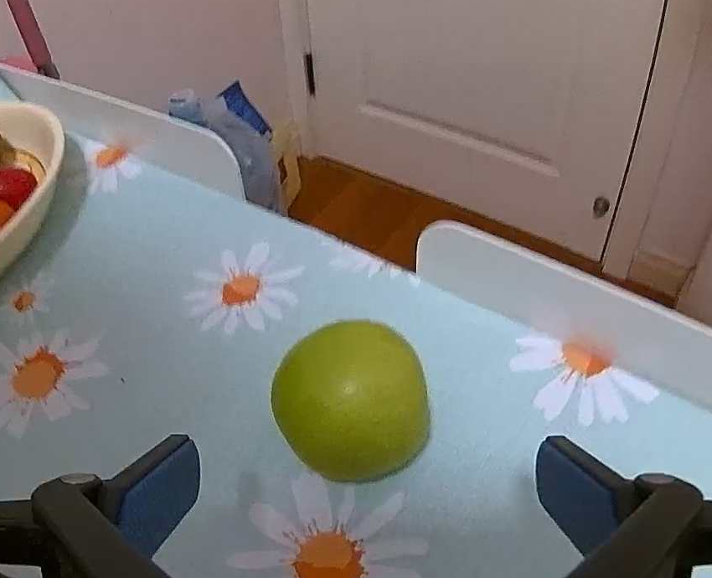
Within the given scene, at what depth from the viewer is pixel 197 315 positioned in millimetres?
271

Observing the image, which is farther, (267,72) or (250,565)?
(267,72)

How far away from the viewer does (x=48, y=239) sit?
1.028ft

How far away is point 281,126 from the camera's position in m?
1.488

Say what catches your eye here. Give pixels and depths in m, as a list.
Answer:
- green apple (350, 400): 0.188 m

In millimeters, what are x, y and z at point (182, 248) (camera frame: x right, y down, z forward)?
(-86, -20, 300)

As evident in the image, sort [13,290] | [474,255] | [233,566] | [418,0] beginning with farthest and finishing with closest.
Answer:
[418,0]
[13,290]
[474,255]
[233,566]

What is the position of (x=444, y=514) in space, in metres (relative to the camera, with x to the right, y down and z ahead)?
(0.030, 0.078, 0.204)

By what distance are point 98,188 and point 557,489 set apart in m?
0.306

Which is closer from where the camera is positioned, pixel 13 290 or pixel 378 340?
pixel 378 340

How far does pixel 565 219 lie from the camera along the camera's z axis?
1288mm

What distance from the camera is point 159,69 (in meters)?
1.127

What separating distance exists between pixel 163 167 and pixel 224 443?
17.9 cm

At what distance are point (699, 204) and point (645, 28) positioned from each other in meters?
0.363

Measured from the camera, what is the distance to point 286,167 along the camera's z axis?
4.812 ft

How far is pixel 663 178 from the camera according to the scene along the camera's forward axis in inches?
42.39

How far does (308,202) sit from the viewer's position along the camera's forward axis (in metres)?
1.505

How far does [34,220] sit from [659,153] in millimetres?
1073
